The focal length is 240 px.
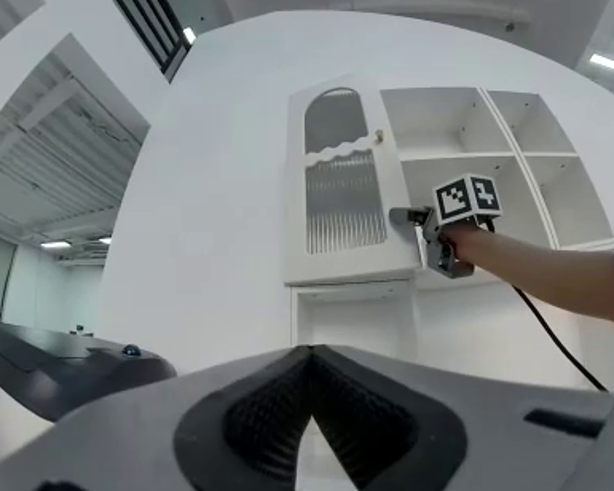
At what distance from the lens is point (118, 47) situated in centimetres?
95.3

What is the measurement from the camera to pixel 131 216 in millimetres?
1087

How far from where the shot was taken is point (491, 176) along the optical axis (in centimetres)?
65.3

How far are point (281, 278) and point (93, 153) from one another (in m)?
2.45

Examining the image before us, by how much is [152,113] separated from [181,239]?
108.2 centimetres

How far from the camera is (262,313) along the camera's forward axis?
31.17 inches

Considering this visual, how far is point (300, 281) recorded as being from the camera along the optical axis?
1.783 ft

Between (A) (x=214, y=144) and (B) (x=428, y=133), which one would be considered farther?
(A) (x=214, y=144)

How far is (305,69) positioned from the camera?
120.2 centimetres

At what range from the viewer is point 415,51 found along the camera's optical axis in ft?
3.67

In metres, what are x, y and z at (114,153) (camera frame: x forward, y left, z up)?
(1.855, 1.862, 0.857)

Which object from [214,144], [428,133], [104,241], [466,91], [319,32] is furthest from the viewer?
[104,241]

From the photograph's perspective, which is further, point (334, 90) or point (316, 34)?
point (316, 34)

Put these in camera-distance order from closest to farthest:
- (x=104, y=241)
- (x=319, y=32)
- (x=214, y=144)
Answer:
(x=214, y=144)
(x=319, y=32)
(x=104, y=241)

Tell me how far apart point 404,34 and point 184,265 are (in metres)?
1.90

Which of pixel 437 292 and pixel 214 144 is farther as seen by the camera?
pixel 214 144

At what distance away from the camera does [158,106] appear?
138.7 centimetres

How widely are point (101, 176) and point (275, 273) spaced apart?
2706 mm

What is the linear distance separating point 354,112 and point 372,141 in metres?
0.14

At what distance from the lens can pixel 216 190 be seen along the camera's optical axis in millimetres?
1005

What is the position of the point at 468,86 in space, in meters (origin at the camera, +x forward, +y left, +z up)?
(0.663, -0.581, 0.561)

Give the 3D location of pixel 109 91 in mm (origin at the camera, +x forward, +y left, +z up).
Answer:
(1031, 1189, 901)

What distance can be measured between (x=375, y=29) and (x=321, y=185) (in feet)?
5.09
